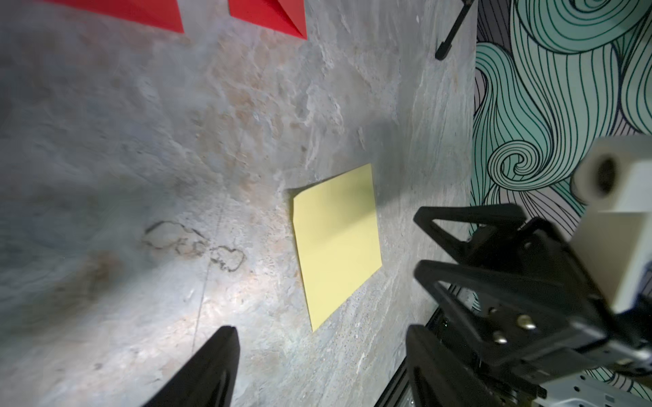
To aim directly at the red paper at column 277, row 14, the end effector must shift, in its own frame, up.
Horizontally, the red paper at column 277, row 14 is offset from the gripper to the left.
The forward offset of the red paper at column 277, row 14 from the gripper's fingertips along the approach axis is 13 centimetres.
